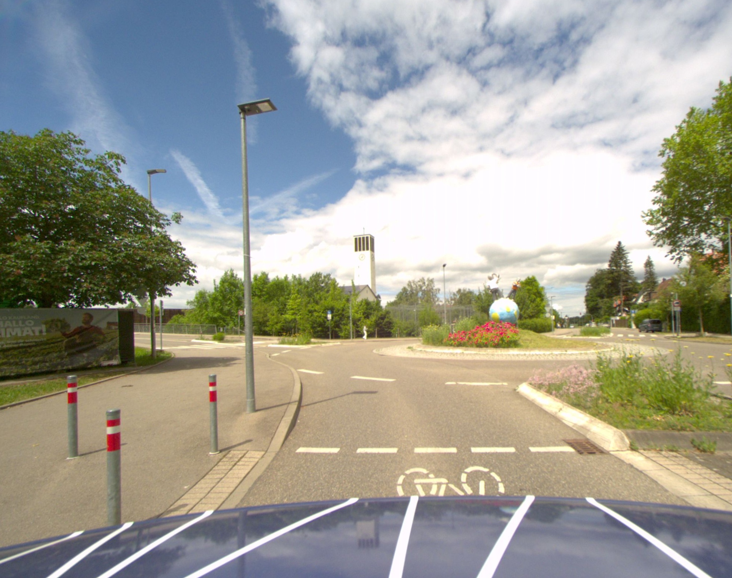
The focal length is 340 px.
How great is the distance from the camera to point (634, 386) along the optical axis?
4.52m

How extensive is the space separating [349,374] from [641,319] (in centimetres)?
6422

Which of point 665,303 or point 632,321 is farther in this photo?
point 632,321

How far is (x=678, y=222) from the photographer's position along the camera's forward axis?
106 ft

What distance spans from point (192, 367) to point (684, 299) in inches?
1345

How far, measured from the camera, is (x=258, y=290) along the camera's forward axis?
49.2m

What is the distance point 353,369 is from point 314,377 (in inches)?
75.0

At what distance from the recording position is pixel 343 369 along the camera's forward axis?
42.7ft

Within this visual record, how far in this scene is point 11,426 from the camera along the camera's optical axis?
6.31 m

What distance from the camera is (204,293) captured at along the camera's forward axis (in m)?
49.4

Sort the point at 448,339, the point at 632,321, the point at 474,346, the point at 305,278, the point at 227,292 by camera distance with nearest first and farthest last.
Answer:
the point at 474,346, the point at 448,339, the point at 227,292, the point at 305,278, the point at 632,321

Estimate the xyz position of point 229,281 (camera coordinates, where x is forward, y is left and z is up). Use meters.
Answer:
(50.22, 17.96, 0.64)

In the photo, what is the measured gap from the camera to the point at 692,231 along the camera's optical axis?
30349mm

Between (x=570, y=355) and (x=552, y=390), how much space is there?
10.7 metres

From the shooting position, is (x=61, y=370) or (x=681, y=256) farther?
(x=681, y=256)

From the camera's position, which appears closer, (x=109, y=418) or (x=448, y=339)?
(x=109, y=418)

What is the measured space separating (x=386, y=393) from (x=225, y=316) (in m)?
44.6

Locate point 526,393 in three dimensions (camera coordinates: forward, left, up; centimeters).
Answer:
(650, -334, -217)

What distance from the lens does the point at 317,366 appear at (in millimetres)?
14436

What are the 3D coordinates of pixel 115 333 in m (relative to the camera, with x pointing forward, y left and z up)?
(13.23, 8.51, -1.65)

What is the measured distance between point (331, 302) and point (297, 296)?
218 inches

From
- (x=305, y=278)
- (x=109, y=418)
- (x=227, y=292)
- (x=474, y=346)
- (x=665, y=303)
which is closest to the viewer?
(x=109, y=418)

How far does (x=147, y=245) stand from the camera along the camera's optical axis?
12.1 m
